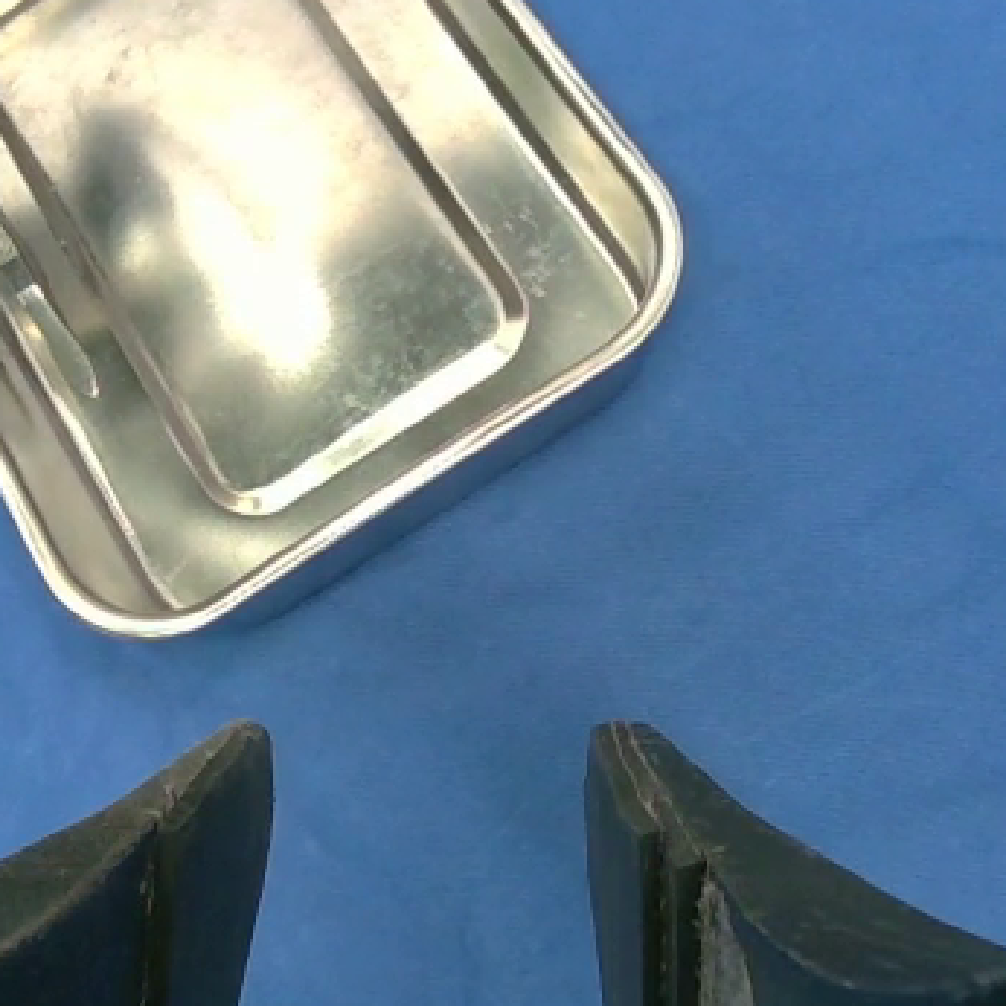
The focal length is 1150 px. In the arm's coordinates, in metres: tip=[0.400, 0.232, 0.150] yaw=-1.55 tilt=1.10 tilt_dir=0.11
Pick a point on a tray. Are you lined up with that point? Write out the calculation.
Tray: at (210, 225)
Where the gripper would land, going straight down: (528, 793)
Offset right in the picture: about -0.084 m
Offset up in the picture: about 0.151 m
Picture right, in the arm's axes = (cos(yaw), sin(yaw)) = (cos(-1.55), sin(-1.55)) = (0.021, -1.000)
Picture up, in the arm's axes = (-sin(yaw), cos(yaw)) = (1.000, 0.021)
Move = offset right * picture right + offset up * picture up = -0.084 * (0.021, -1.000) + 0.151 * (1.000, 0.021) = (0.149, 0.087) m
Goal = tip + move = (0.400, 0.232) + (0.149, 0.087) = (0.549, 0.319) m
Distance to move = sqrt(0.149^2 + 0.087^2) = 0.173 m
Lined up (within 0.02 m)? 0.173 >= 0.02, so no
